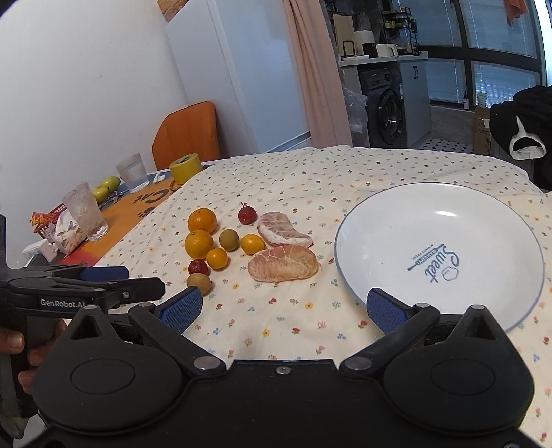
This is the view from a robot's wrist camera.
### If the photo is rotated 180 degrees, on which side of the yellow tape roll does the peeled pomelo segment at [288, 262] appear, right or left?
left

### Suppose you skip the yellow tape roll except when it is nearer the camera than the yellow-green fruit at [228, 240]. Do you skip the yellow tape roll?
yes

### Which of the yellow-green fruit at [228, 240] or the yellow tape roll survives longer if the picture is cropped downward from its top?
the yellow-green fruit

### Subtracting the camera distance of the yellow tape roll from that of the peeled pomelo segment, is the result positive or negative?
negative

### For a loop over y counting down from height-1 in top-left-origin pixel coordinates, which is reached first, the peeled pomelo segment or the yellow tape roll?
the peeled pomelo segment

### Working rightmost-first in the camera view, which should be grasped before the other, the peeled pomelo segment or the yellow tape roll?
the peeled pomelo segment

